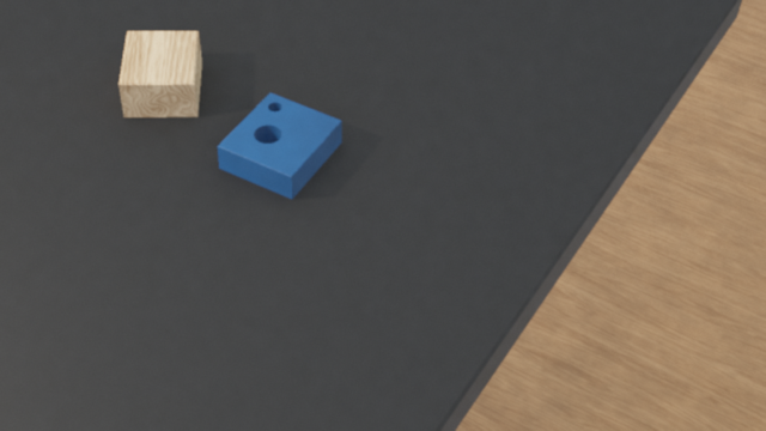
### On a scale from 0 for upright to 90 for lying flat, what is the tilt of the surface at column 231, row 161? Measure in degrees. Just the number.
0

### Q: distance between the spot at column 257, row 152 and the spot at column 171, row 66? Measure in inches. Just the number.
4

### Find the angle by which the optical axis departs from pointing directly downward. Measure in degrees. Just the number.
44

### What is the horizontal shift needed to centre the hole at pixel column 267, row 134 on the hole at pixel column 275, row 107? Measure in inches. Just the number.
1

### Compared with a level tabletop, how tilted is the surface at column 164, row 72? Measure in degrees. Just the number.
0

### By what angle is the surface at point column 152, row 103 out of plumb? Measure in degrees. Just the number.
0

